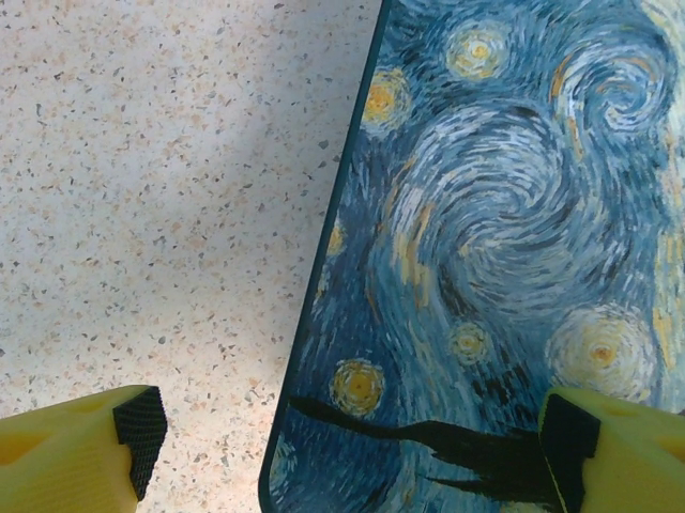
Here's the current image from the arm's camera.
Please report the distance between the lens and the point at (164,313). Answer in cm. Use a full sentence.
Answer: The range from the camera to the point at (164,313) is 18 centimetres.
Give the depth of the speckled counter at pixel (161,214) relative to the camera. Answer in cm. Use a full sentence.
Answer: From where the picture was taken, the speckled counter at pixel (161,214) is about 18 centimetres away.
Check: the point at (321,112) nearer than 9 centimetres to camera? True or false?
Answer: false
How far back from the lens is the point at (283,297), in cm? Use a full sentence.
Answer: Along the camera's viewing axis, the point at (283,297) is 18 centimetres out.
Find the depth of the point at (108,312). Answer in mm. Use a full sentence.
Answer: Along the camera's viewing axis, the point at (108,312) is 183 millimetres out.
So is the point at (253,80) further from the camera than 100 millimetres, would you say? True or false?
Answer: true
